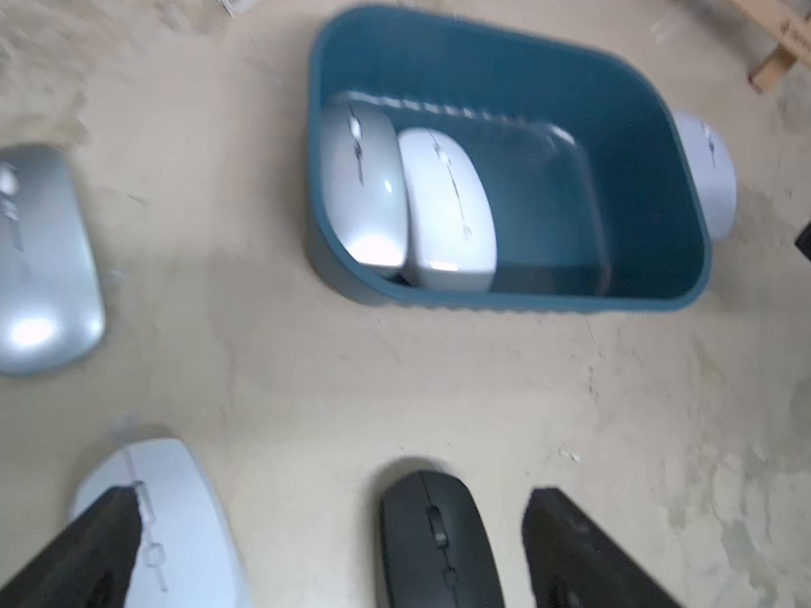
Q: Give me the side offset to the white mouse at pixel [711, 172], measured from the fingertips. (Unit: cm)
A: 28.3 to the right
Q: For the fingers to point straight at the black mouse at pixel [438, 560], how much horizontal and vertical travel is needed? (Unit: cm)
A: 4.6 to the right, 12.9 down
Q: please estimate depth for the white mouse at pixel [711, 172]
(Unit: cm) Digits only.
A: 34.7
Q: Determine the axial distance between the fingertips and the black mouse at pixel [438, 560]. (Unit: cm) Digits only.
A: 6.6
